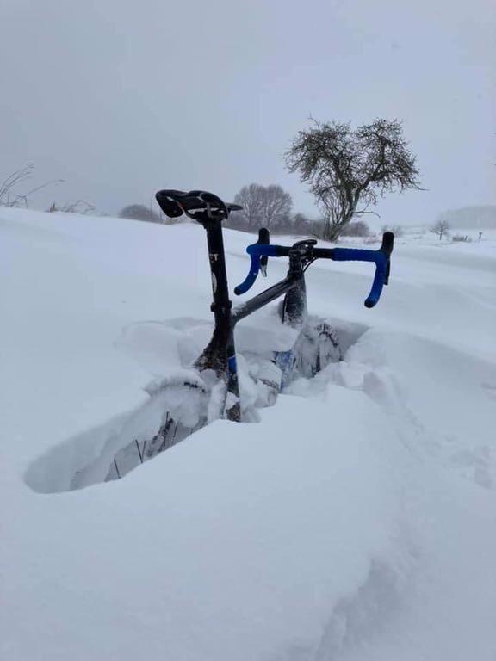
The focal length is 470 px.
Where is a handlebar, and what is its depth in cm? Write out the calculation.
Pixel: (324, 254)
Opposite edges: (250, 256), (389, 262)
Size in pixels = sqrt((389 - 250)**2 + (262 - 256)**2) = 139 px
True size ~ 44.9 cm
Depth = focal length * true size / size in pixels = 470 * 44.9 / 139 = 151.8 cm
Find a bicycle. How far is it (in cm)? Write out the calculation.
Pixel: (220, 348)
Opposite edges: (117, 477), (303, 239)
Size in pixels = sqrt((303 - 117)**2 + (477 - 239)**2) = 302 px
True size ~ 79.5 cm
Depth = focal length * true size / size in pixels = 470 * 79.5 / 302 = 123.7 cm
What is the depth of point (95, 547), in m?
0.66
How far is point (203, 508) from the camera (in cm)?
75.0
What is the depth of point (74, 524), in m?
0.69
